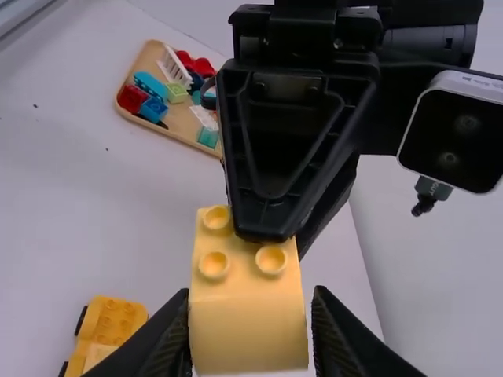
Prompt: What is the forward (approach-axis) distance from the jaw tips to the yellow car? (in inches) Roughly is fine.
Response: 5 in.

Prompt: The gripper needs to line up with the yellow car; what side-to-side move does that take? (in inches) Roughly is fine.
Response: Left by 5 in.

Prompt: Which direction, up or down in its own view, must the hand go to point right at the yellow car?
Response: Down.

